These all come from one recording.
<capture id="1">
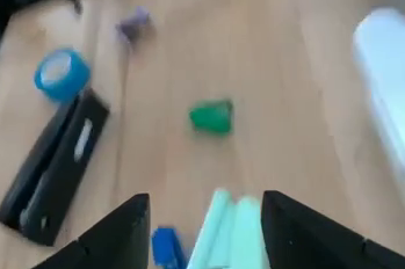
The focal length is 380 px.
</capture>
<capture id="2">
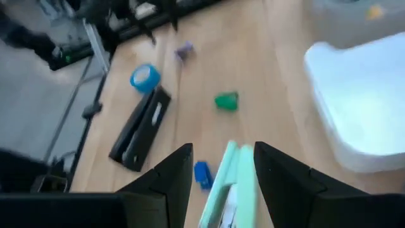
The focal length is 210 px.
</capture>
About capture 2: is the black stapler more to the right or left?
left
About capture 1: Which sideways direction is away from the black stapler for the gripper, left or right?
right
